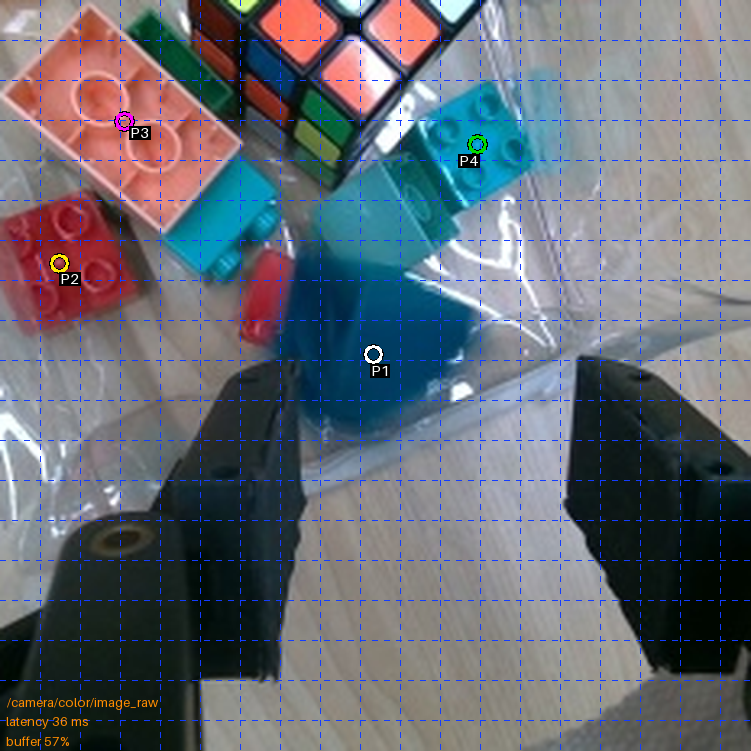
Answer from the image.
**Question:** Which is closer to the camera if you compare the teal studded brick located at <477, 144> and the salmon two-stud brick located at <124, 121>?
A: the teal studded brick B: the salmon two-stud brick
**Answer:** B

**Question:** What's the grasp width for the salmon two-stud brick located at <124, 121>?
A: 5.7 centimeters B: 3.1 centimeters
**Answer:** B

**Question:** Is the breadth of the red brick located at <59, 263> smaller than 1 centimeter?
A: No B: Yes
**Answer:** A

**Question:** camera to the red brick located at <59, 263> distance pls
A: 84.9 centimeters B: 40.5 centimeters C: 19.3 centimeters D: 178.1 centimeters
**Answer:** C

